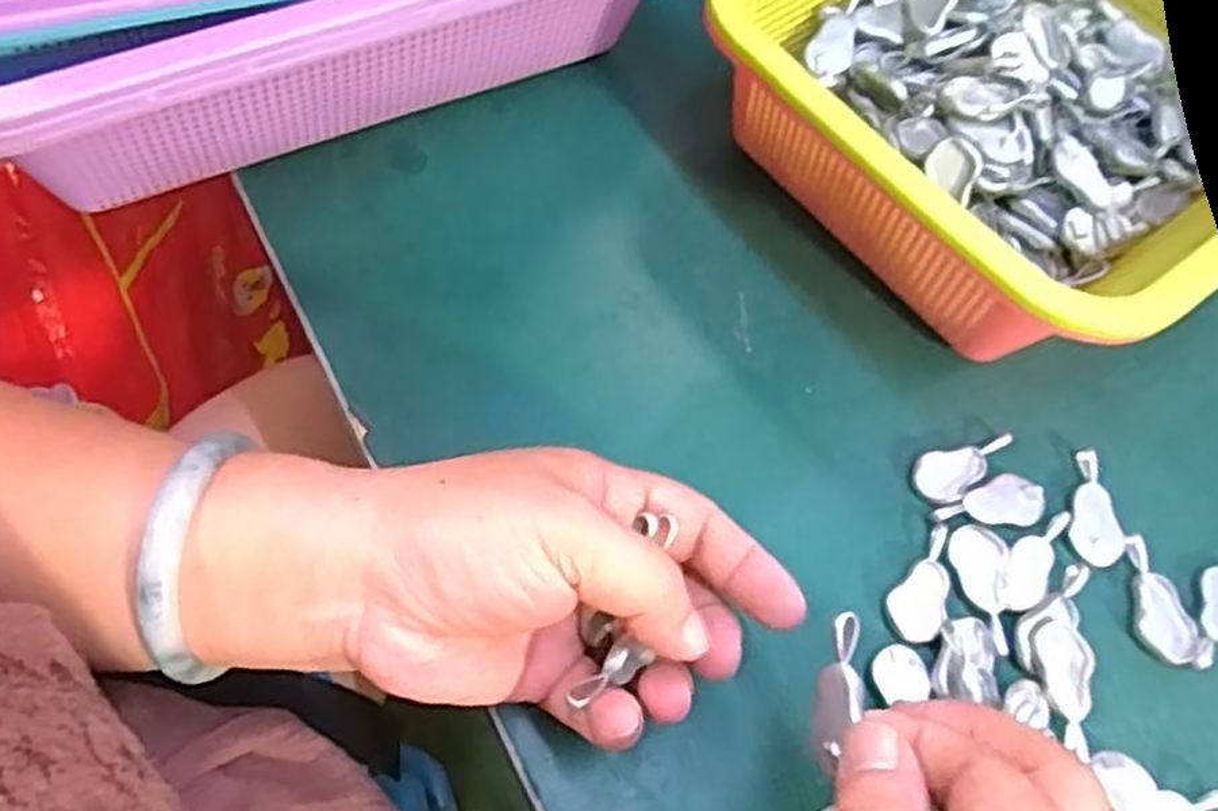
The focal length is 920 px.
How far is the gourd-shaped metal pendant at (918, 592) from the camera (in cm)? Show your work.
Edge pixels: (947, 529), (886, 613)
Real size ≈ 3.4 cm
Apparent size = √((947 - 886)² + (613 - 529)²) = 104 px
Depth = focal length × real size / apparent size = 920 × 3.4 / 104 = 30.1 cm
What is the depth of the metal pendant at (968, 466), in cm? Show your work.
Edge pixels: (912, 466), (1011, 443)
Real size ≈ 3.6 cm
Apparent size = √((1011 - 912)² + (466 - 443)²) = 102 px
Depth = focal length × real size / apparent size = 920 × 3.6 / 102 = 32.5 cm
